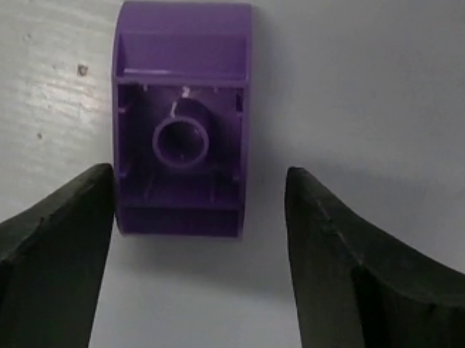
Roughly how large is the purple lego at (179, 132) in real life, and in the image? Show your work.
Actual size ≈ 5.7 cm
Edges: (176, 233), (183, 3)
Apparent size = √((183 − 176)² + (233 − 3)²) = 230 px
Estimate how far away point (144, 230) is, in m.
0.139
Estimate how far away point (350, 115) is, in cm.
15.0
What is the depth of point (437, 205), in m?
0.156
